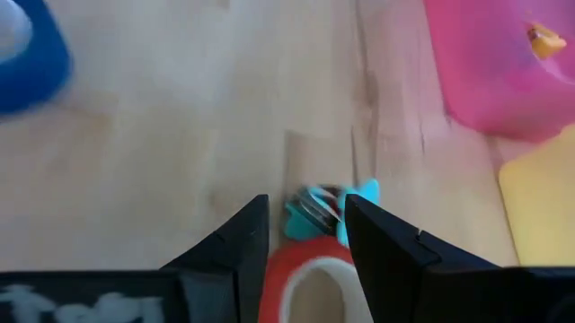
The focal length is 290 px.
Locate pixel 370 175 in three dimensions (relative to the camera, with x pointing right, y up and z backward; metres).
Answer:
(0.052, -0.009, -0.179)

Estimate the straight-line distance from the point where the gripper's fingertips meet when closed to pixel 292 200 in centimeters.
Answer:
4.4

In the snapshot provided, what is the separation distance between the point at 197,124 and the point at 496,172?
0.716ft

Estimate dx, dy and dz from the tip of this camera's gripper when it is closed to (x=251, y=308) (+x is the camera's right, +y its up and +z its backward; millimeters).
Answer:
(-20, -19, 35)

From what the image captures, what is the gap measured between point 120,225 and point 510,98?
0.25 meters

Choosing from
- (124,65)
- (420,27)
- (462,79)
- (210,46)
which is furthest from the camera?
(420,27)

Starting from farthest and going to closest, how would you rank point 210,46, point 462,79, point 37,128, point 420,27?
point 420,27
point 462,79
point 210,46
point 37,128

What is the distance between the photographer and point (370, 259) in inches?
3.47

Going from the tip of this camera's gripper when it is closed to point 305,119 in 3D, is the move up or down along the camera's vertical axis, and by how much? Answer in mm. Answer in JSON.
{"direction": "up", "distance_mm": 44}

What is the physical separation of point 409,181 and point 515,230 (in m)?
0.09

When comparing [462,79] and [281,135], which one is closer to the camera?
[281,135]

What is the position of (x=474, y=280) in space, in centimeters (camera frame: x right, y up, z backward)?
(3.1, -2.0, -4.8)

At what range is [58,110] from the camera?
13.3cm

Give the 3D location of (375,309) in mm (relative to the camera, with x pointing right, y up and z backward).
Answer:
(27, -45, -87)

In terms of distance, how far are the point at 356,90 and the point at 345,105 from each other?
0.057 ft

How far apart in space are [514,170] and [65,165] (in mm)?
274

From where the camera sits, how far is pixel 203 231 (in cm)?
13.5

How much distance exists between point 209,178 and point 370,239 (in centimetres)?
8.6

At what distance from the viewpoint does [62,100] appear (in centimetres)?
13.5

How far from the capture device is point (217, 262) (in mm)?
60

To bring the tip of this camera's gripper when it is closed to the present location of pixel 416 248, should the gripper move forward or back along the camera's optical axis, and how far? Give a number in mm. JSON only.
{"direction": "back", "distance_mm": 42}

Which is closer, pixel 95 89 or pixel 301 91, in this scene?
pixel 95 89

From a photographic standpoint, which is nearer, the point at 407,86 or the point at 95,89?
the point at 95,89

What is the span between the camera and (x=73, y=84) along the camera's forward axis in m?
0.14

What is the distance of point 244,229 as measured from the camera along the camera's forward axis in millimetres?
77

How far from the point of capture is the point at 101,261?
4.63 inches

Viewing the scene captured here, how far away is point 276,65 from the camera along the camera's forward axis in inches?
7.29
